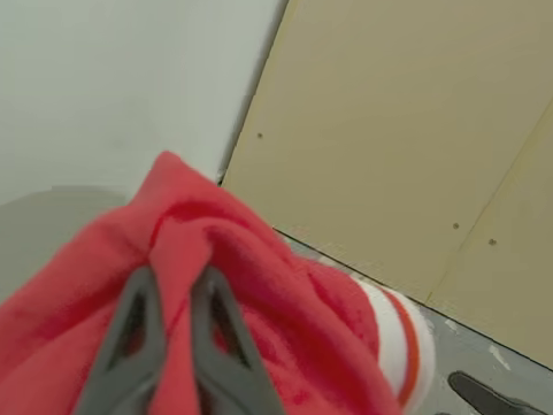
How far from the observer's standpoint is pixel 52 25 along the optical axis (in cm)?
62.4

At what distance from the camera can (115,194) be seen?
3.104 ft

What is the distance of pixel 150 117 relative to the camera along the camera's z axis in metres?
0.945

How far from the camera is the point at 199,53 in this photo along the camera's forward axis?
1.012 metres

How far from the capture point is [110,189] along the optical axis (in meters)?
0.924

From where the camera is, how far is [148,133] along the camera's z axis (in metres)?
0.968

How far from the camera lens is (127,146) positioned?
0.918 metres

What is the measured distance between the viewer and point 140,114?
35.72 inches
